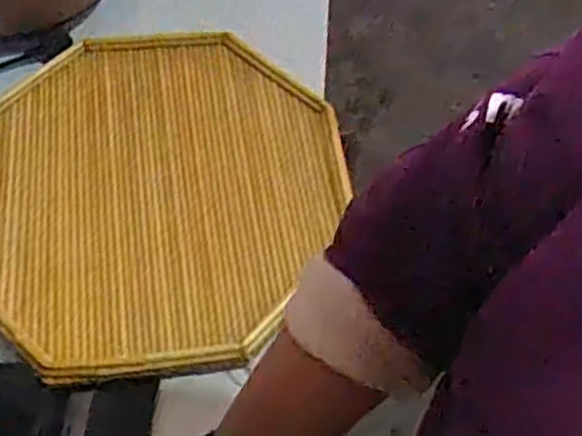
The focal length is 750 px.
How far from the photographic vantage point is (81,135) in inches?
31.87

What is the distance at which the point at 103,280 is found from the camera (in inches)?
28.47

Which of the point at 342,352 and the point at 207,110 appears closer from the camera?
the point at 342,352

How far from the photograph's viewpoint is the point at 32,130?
79.3 centimetres

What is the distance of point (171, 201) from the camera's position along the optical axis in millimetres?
791

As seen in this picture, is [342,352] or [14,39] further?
[14,39]

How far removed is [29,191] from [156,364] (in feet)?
0.766

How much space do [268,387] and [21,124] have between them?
0.486 meters

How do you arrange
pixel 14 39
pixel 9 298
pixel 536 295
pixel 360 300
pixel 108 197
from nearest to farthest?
1. pixel 536 295
2. pixel 360 300
3. pixel 9 298
4. pixel 108 197
5. pixel 14 39

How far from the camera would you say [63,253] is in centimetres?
73.4

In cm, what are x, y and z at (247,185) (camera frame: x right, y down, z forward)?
(-4.7, -3.4, 79.8)

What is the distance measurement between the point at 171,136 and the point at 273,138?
113mm

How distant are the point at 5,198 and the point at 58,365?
0.632 ft

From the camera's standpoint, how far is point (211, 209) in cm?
78.6

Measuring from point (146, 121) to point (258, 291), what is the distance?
0.240m

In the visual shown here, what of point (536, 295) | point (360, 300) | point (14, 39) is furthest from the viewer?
point (14, 39)

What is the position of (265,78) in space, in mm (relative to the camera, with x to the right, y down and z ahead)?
(-30, -157, 842)

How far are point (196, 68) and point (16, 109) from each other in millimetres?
203

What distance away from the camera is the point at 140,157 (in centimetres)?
80.9

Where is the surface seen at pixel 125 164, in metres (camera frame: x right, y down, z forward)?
(-0.179, -0.057, 0.804)

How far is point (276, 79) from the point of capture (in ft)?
2.759

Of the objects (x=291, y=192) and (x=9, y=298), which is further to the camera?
(x=291, y=192)

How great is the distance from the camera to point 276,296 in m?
0.723
